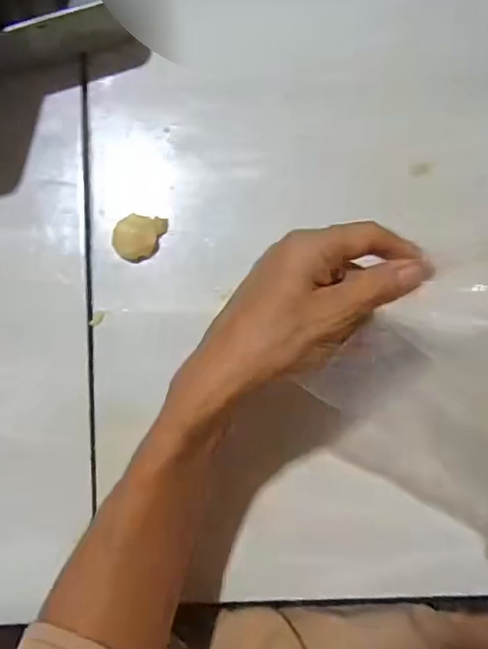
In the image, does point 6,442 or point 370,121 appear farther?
point 6,442

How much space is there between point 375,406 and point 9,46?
39.7cm

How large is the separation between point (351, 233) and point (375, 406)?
0.182 m

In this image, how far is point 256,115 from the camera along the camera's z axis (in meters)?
0.441

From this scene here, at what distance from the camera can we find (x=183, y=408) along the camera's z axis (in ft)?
0.925

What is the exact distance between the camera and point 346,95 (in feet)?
1.436

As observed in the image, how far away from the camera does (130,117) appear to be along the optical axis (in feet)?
1.382

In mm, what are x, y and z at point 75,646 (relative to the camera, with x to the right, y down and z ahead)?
(-85, 159, 276)

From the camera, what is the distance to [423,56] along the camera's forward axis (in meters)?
0.419

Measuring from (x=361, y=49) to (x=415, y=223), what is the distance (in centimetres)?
15.0

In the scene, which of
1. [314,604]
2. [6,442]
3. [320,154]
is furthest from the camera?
[6,442]

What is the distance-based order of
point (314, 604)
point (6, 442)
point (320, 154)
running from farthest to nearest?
1. point (6, 442)
2. point (320, 154)
3. point (314, 604)

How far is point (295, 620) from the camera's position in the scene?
39.3cm

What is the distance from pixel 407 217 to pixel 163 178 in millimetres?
200

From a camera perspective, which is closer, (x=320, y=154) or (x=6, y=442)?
(x=320, y=154)

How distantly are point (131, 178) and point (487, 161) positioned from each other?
0.272 m

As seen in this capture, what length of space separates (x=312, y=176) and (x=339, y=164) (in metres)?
0.025

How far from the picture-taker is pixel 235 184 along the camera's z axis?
0.449 meters

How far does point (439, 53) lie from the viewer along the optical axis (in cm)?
41.6

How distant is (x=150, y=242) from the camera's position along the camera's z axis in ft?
1.357

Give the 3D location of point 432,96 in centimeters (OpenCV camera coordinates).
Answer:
(14.7, -18.1, 42.1)

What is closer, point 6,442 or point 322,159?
point 322,159

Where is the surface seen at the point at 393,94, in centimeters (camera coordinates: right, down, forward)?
(12.0, -18.7, 43.0)
